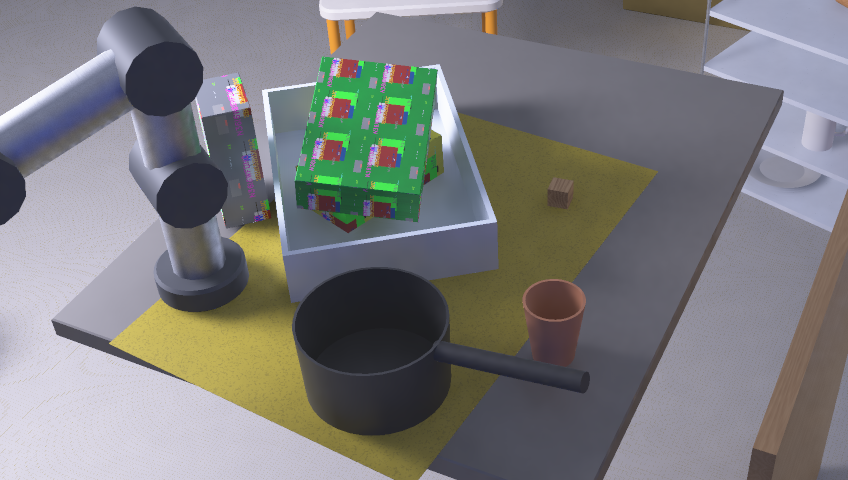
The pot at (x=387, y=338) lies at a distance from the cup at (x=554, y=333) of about 21 centimetres.
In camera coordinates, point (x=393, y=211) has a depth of 142 centimetres.
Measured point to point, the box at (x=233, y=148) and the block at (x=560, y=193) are 43 centimetres apart.
